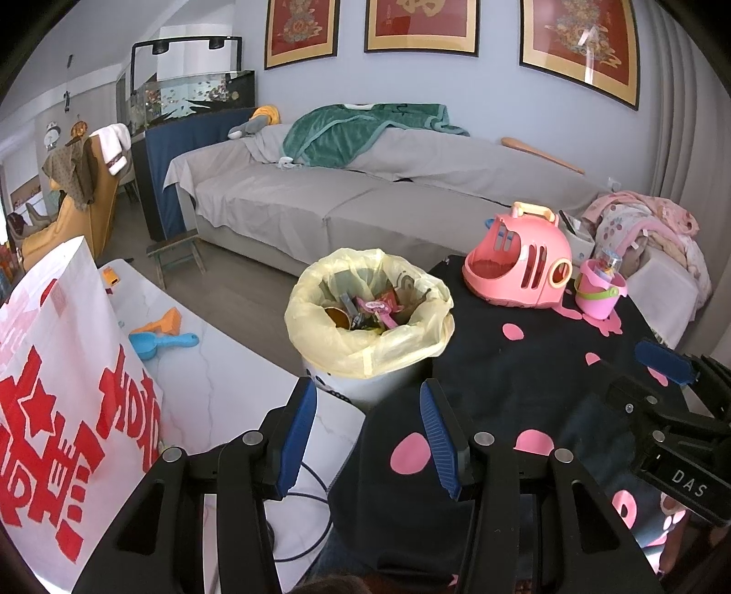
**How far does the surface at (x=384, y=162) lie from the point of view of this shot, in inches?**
52.9 inches from the camera.

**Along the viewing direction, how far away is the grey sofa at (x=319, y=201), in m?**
The depth is 1.072 meters.

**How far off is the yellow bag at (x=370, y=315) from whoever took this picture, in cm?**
I'd estimate 45.4 centimeters.

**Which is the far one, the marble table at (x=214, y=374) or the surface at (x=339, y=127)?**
The surface at (x=339, y=127) is deeper.

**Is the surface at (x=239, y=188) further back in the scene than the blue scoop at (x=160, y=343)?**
Yes

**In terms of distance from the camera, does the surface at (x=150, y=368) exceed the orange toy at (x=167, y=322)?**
No

